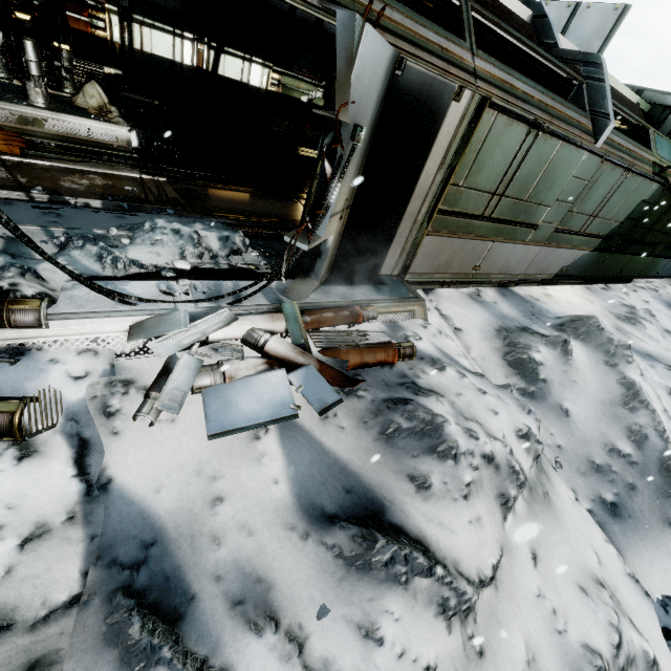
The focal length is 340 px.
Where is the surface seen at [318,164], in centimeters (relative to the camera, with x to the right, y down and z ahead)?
(-22, -214, 418)

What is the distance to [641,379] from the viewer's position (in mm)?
5719

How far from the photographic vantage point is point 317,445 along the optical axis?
3.19 meters

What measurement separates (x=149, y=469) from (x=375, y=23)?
4.68 m

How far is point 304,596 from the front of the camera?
88.0 inches

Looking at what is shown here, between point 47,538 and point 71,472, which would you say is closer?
point 47,538

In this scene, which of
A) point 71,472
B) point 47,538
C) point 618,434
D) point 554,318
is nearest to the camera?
point 47,538

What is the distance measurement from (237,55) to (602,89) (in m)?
8.94

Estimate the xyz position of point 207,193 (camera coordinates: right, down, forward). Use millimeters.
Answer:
(-2829, -3129, 7391)

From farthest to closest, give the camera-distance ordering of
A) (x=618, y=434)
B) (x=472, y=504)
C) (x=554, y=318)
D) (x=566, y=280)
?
1. (x=566, y=280)
2. (x=554, y=318)
3. (x=618, y=434)
4. (x=472, y=504)

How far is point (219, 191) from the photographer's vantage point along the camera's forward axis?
771 cm

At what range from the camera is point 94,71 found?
834 centimetres

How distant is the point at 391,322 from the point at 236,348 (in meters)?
2.48

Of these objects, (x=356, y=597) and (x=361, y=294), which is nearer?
(x=356, y=597)

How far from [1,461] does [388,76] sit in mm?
4589

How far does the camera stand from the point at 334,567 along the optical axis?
7.77ft

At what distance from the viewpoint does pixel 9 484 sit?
212 centimetres

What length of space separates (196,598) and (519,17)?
33.6 ft

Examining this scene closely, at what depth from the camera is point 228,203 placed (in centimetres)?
728

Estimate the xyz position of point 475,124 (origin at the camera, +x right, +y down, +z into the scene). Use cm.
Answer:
(186, -281, 446)

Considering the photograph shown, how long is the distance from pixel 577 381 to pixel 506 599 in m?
3.92

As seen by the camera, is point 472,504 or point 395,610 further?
point 472,504

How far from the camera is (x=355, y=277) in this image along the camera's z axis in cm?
535
